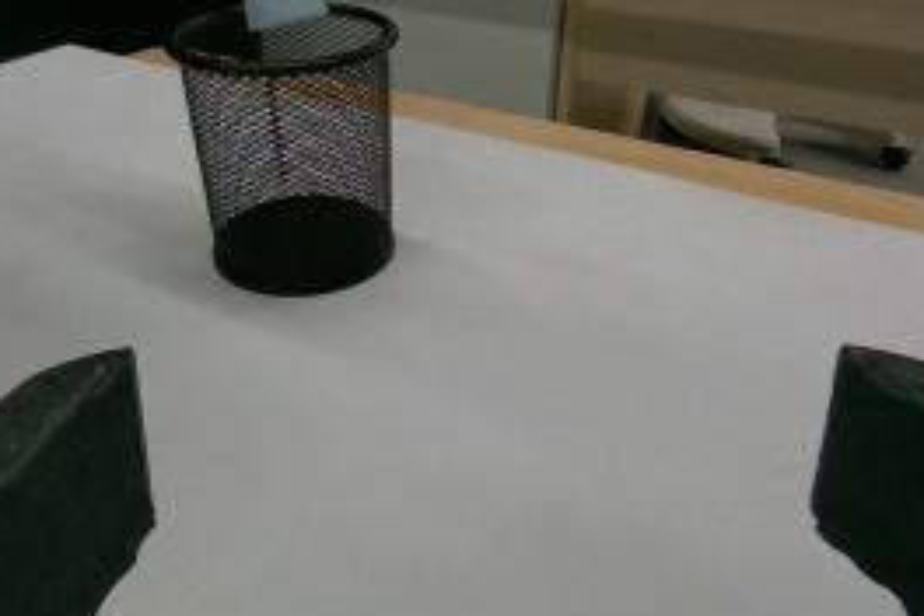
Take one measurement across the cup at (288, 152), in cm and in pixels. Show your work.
True size ≈ 7.7 cm
Edges: (197, 152), (390, 152)
Apparent size = 390 - 197 = 193 px
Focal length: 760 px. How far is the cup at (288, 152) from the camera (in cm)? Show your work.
Distance = focal length · true size / apparent size = 760 · 7.7 / 193 = 30.3 cm
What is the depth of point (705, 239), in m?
0.355
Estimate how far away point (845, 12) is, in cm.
120.7
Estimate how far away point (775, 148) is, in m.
1.792
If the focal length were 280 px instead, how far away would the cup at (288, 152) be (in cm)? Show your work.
Distance = focal length · true size / apparent size = 280 · 7.7 / 193 = 11.2 cm
